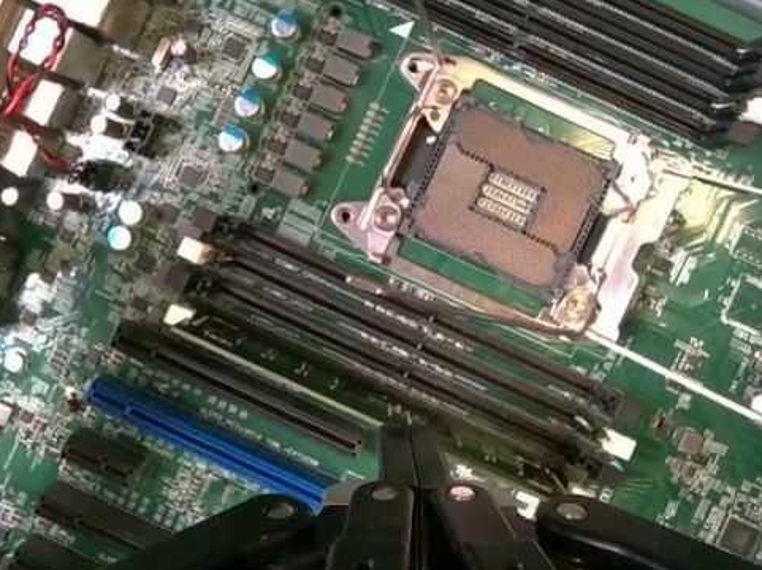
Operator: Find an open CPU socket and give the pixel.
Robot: (512, 201)
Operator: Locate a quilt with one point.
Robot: No quilt visible.
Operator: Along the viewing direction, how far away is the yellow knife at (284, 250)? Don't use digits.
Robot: Yellow knife not visible.
